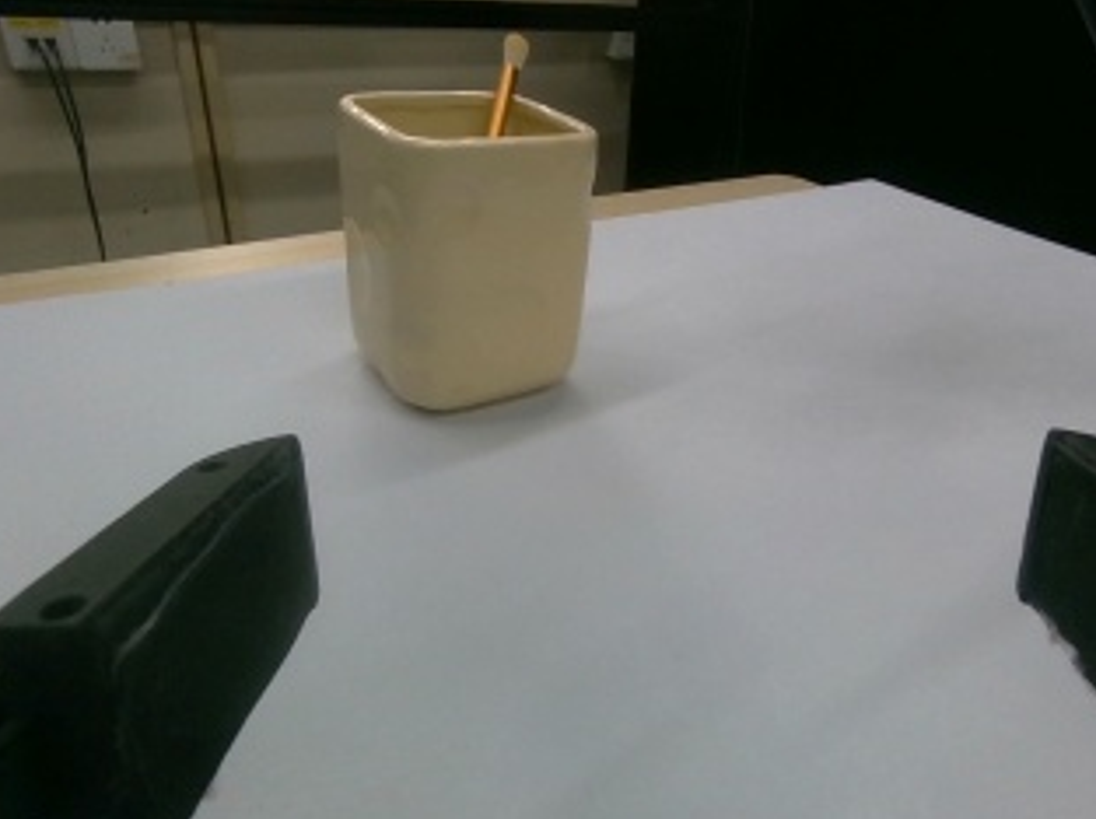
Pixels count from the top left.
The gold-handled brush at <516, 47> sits 0.32 m from the camera.
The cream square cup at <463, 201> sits 0.26 m from the camera.
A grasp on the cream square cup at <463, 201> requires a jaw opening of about 0.10 m.
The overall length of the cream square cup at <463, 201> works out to 0.13 m.
